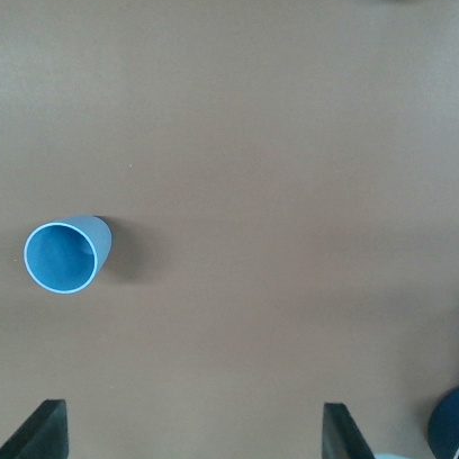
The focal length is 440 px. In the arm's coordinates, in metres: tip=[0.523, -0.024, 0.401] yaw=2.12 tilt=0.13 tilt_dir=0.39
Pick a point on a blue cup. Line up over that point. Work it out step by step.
Blue cup: pixel (65, 250)
Going straight down, the gripper lands at: (222, 225)
Gap right in the picture ≈ -0.193 m
Gap up in the picture ≈ -0.024 m
Picture right, in the arm's axes = (cos(yaw), sin(yaw)) = (cos(2.12), sin(2.12)) = (-0.522, 0.853)
Picture up, in the arm's axes = (-sin(yaw), cos(yaw)) = (-0.853, -0.522)
Move = gap right · picture right + gap up · picture up = -0.193 · (-0.522, 0.853) + (-0.024) · (-0.853, -0.522) = (0.121, -0.152) m
Goal = tip + move = (0.523, -0.024) + (0.121, -0.152) = (0.644, -0.176) m
Distance to move = √(0.121² + (-0.152)²) = 0.194 m
Already lined up (within 0.02 m)? 0.194 ≥ 0.02, so no
